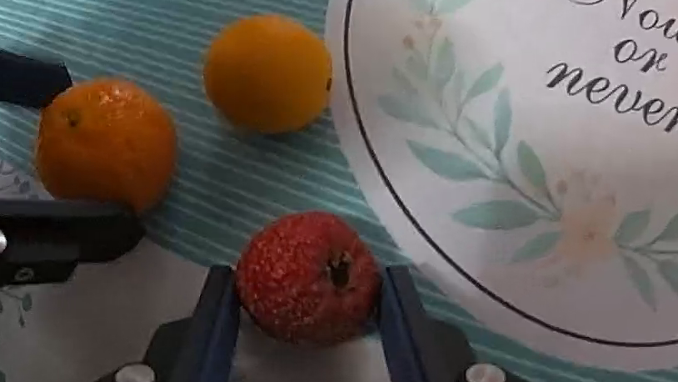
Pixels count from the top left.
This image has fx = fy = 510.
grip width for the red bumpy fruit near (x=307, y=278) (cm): 3.3
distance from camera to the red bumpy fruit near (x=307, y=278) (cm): 10.6
